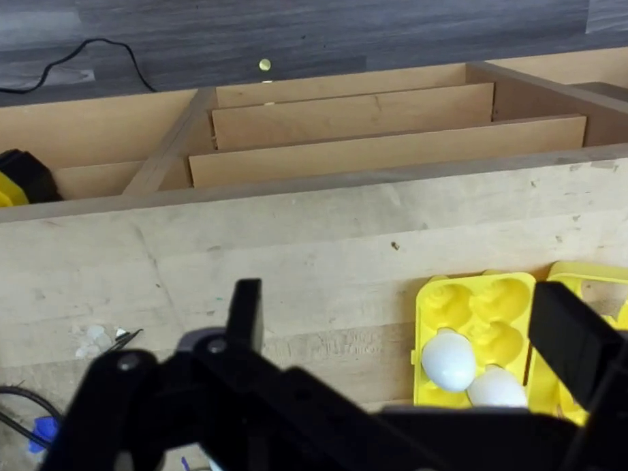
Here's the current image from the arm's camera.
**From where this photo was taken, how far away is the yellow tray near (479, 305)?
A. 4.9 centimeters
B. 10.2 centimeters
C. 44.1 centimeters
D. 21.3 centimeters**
C

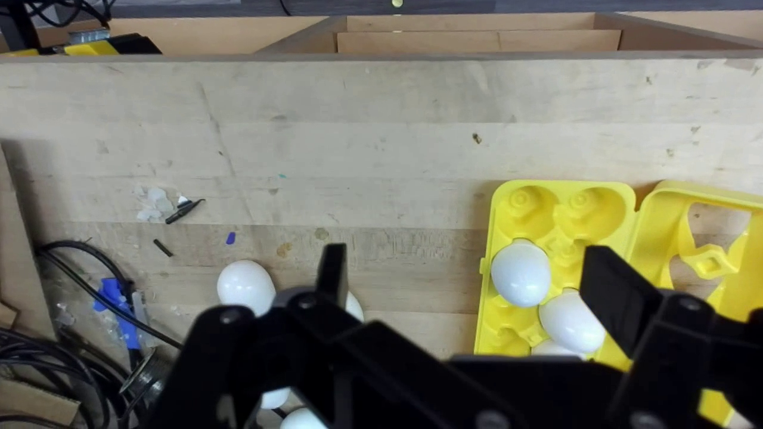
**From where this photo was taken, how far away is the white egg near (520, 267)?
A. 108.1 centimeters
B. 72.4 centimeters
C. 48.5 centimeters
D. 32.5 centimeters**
D

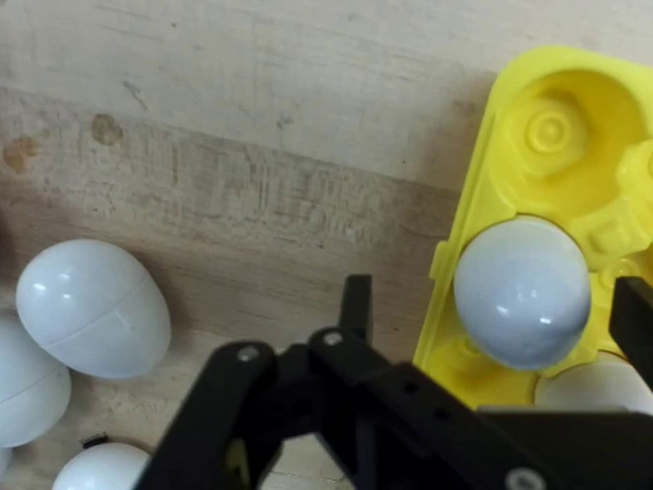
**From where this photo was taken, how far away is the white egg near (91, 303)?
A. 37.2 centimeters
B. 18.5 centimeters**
B

